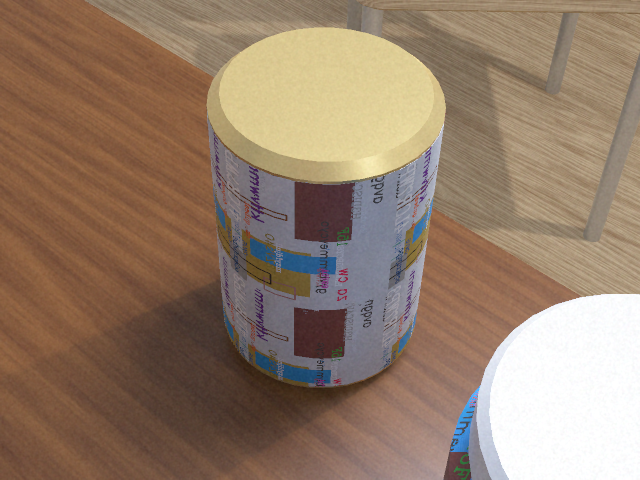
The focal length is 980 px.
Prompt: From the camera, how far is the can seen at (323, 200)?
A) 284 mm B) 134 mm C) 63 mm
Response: A)

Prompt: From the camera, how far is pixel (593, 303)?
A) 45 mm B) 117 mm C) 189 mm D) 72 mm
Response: C)

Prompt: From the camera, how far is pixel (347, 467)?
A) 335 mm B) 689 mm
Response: A)

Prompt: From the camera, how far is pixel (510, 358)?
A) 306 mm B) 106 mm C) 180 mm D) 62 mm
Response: C)

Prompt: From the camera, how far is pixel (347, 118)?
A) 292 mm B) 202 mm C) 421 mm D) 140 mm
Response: A)

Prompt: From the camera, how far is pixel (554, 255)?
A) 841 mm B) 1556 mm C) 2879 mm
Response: B)

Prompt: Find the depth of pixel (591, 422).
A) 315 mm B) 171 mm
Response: B)

